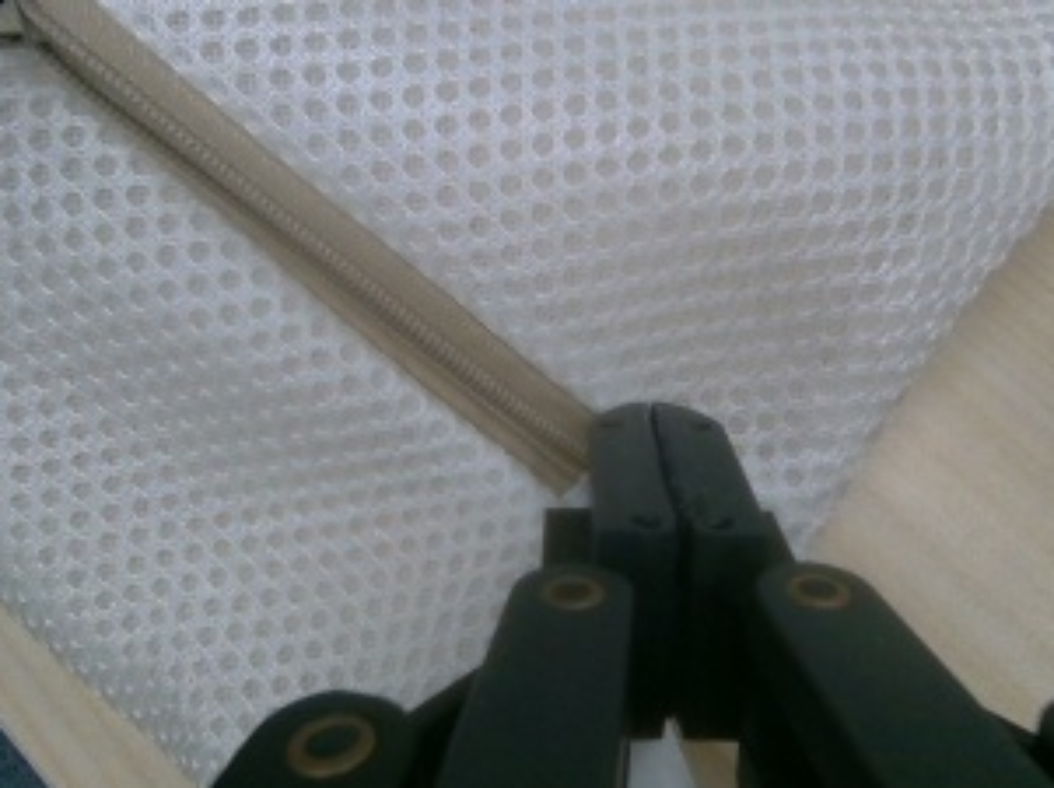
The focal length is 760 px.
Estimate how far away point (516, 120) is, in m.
0.101
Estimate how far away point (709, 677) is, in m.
0.068
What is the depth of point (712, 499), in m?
0.072
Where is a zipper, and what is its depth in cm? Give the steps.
Pixel: (348, 264)
Edges: (270, 251), (317, 194)
Span in the image = √((317 - 270)² + (251 - 194)²) = 74 px
True span ≈ 1.1 cm
Depth = focal length × true span / span in the image = 760 × 1.1 / 74 = 11.3 cm
